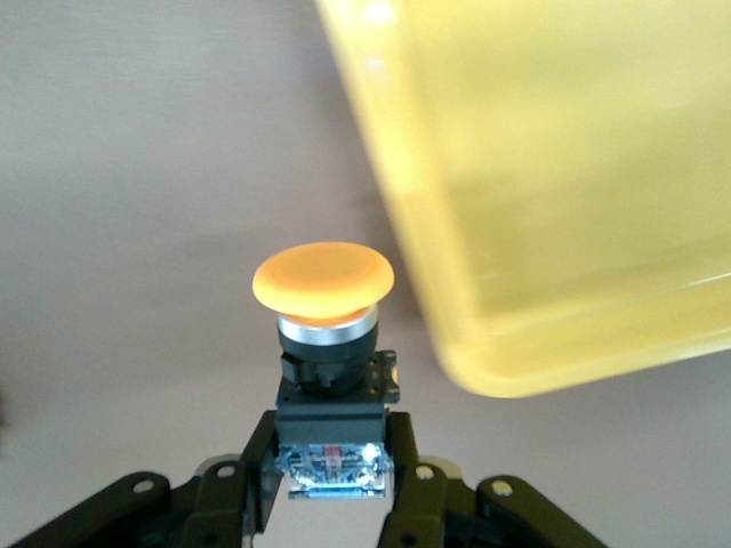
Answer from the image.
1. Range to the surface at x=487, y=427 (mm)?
It's 300 mm away.
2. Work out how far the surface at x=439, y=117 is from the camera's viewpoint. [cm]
Estimated at 21 cm.
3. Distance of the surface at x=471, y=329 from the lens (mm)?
I'd say 250 mm.
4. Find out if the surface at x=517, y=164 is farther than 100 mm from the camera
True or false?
True
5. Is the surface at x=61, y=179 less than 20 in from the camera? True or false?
True
